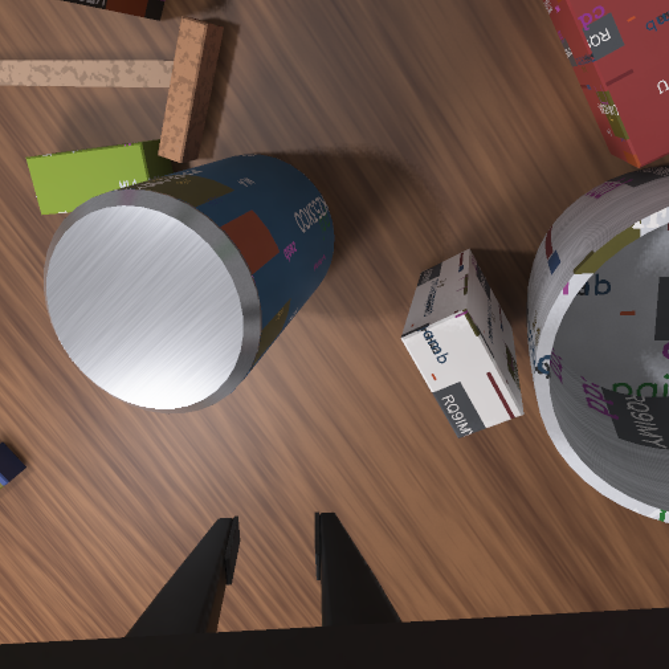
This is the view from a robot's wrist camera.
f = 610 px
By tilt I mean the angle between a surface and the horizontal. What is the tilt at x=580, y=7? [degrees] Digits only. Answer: 2
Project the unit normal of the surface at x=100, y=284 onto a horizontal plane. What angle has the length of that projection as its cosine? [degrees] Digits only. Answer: 90
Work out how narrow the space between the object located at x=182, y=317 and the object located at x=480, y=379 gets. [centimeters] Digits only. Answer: 4.0
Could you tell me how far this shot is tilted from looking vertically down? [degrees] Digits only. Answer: 26
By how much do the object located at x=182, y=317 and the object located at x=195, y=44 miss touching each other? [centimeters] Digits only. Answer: 0.7
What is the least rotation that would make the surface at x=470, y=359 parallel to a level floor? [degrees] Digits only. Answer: 0
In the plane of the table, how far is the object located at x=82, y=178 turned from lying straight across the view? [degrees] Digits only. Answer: 7
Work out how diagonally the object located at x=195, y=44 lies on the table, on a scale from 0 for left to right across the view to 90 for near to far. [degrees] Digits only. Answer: 73
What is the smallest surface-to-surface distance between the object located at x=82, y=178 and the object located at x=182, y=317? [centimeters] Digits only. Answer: 0.7
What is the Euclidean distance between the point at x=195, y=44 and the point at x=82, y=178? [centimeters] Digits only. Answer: 7.8
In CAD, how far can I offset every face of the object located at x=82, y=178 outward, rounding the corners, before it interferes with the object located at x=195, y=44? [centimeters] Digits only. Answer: 0.3
